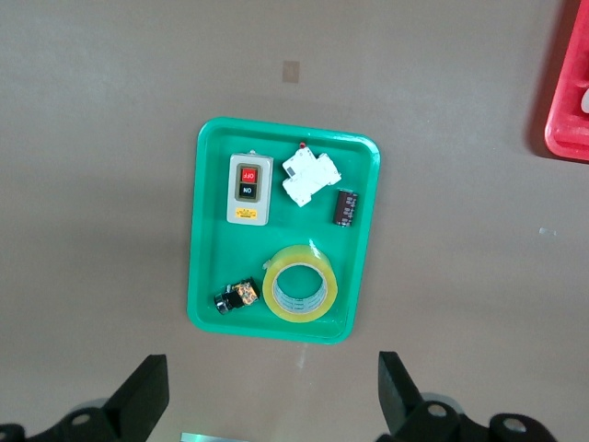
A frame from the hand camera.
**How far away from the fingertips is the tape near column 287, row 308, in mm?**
around 389 mm

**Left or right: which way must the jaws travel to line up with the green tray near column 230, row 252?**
left

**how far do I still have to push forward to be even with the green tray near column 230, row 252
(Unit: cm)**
around 40.5 cm

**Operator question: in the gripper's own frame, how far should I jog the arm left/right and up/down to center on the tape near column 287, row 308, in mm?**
5 mm left, then 98 mm down

